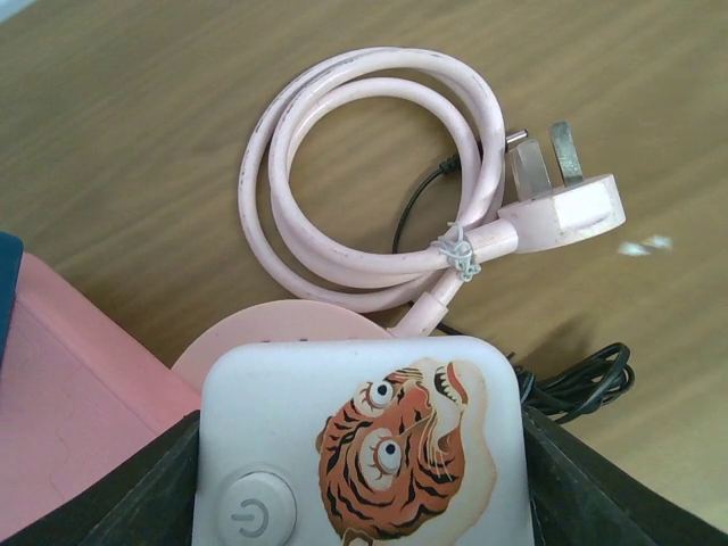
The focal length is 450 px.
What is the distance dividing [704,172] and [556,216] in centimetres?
8.0

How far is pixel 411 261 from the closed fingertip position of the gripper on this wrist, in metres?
0.066

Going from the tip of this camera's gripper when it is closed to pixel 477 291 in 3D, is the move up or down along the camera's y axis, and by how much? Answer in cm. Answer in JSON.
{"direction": "up", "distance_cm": 2.9}

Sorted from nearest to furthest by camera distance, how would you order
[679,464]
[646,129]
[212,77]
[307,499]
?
[307,499], [679,464], [646,129], [212,77]

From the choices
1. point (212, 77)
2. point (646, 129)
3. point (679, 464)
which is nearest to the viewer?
point (679, 464)

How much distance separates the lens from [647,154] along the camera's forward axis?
0.167 meters

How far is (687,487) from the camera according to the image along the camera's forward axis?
0.476 ft

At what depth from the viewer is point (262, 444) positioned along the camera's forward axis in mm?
72

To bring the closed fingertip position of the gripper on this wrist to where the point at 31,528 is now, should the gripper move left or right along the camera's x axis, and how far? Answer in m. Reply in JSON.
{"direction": "left", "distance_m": 0.042}

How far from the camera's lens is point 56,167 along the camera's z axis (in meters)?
0.204

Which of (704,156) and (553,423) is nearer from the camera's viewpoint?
(553,423)

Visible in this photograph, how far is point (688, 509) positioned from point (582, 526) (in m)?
0.114

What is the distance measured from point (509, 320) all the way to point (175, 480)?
4.88 inches

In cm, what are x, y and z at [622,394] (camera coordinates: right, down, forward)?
(9.0, 4.0, 15.3)

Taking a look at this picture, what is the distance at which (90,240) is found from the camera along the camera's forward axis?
194 millimetres

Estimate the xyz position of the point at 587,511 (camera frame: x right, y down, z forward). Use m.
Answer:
(0.033, 0.034, 0.064)

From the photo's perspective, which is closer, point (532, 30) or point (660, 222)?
point (660, 222)

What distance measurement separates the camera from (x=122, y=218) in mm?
193

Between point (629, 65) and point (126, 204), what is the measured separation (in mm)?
216

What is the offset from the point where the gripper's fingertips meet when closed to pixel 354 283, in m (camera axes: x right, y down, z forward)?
(-0.004, -0.032, 0.066)

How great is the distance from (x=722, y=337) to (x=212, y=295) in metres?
0.188

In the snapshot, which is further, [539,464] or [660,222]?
[660,222]

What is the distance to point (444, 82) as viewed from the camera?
17.9 cm

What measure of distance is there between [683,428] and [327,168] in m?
0.159

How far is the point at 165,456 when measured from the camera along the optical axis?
0.072 m

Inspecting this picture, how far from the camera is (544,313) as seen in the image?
162mm

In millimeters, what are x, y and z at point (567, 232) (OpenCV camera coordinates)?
(60, -13, 130)
